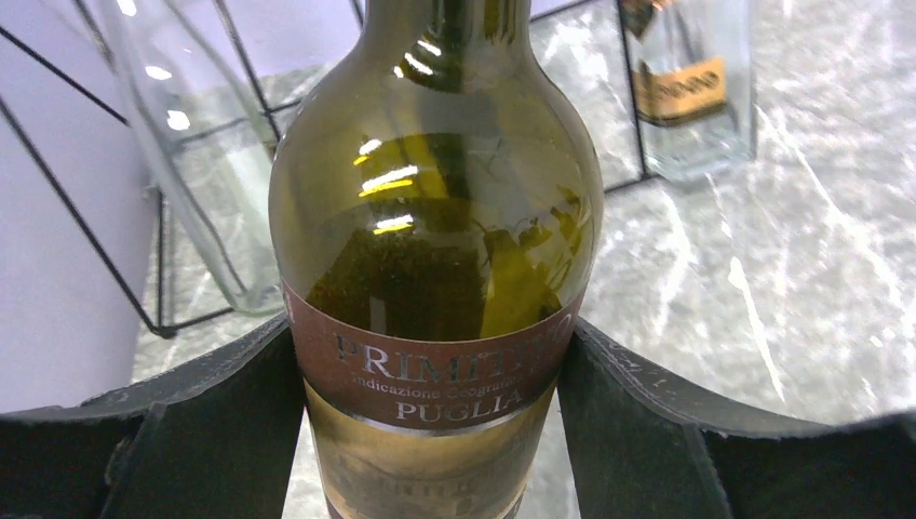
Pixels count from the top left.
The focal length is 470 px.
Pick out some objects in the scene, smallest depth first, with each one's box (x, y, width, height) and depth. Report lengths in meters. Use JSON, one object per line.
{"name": "clear glass bottle", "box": [620, 0, 136, 182], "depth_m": 0.295}
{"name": "clear glass bottle", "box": [98, 0, 185, 316], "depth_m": 0.320}

